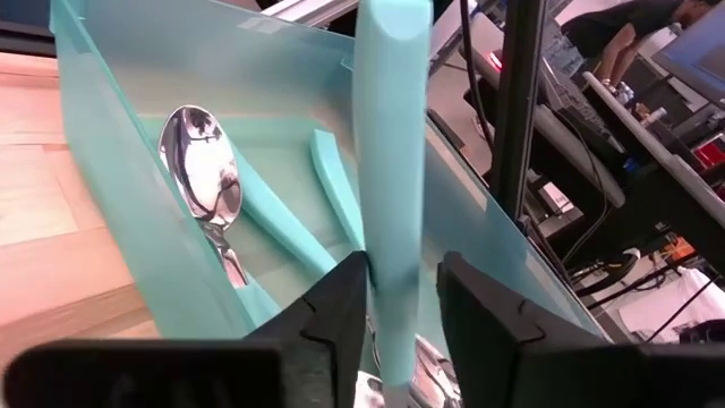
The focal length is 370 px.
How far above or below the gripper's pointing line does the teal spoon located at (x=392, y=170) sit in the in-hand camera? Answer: up by 1.3 inches
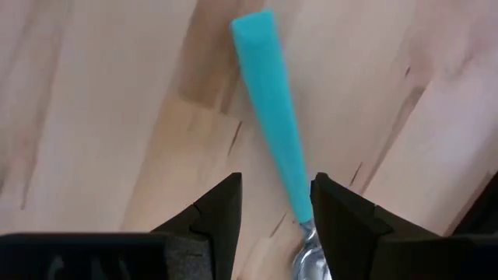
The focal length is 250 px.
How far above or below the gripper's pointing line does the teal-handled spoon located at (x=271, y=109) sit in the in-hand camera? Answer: up by 1.1 inches
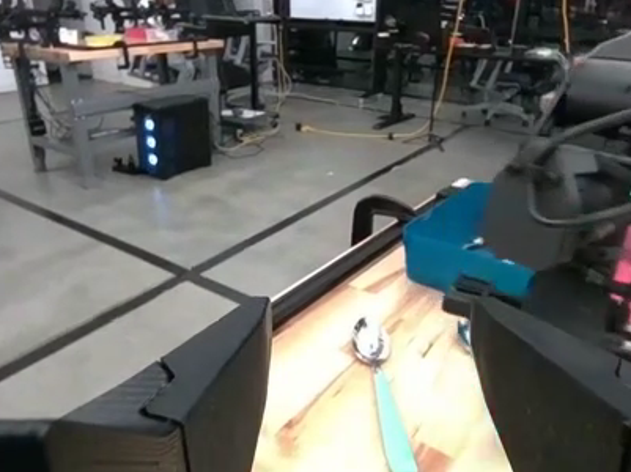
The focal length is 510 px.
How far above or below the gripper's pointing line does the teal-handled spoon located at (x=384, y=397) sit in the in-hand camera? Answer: down by 9.2 inches
